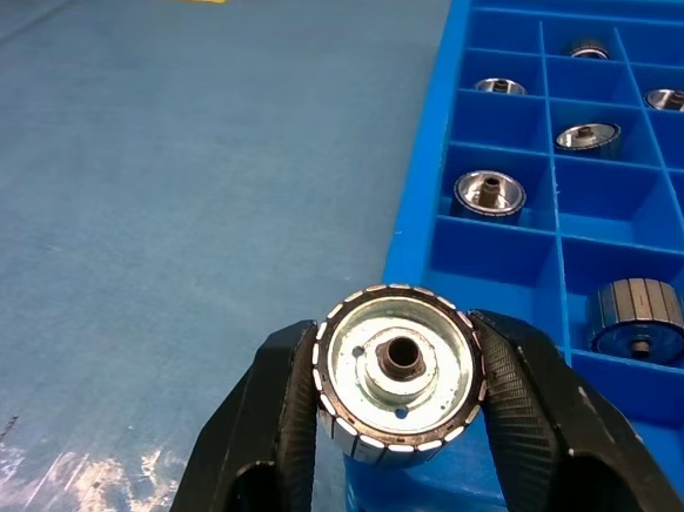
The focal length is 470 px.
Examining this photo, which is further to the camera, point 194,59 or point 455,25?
point 194,59

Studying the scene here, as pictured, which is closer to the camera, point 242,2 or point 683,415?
point 683,415

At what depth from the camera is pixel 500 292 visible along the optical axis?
213 mm

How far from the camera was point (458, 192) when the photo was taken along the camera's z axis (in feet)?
0.747

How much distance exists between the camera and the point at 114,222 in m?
0.265

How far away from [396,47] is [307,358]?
39.5cm

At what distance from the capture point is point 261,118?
34.4 cm

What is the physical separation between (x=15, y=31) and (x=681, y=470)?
0.581 metres

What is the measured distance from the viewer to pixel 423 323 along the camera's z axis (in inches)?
3.97

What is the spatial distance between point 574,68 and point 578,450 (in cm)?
28.7

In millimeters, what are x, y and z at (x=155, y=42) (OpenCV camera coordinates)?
(-168, -192, 421)

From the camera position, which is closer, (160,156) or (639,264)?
(639,264)

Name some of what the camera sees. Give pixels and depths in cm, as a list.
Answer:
- blue tray [430, 234]: 17.1 cm
- metal roller [397, 371]: 8.9 cm

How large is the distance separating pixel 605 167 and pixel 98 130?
0.320m

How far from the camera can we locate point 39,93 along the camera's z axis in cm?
35.7

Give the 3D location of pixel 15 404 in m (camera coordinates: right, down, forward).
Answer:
(-0.135, 0.062, 0.190)

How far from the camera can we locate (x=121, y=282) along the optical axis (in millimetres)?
235

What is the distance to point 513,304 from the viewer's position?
0.684 ft
